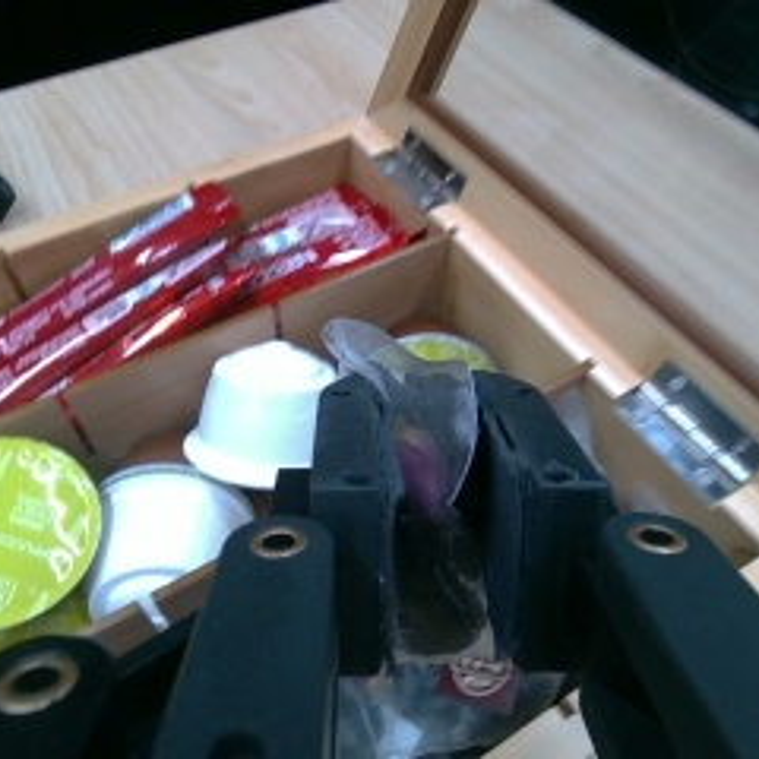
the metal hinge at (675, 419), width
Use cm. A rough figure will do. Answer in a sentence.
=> It measures about 2 cm.
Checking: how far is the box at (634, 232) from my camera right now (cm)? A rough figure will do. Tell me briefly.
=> Roughly 22 cm from the viewpoint.
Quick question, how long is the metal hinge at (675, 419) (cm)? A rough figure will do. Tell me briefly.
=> 4 cm, roughly.
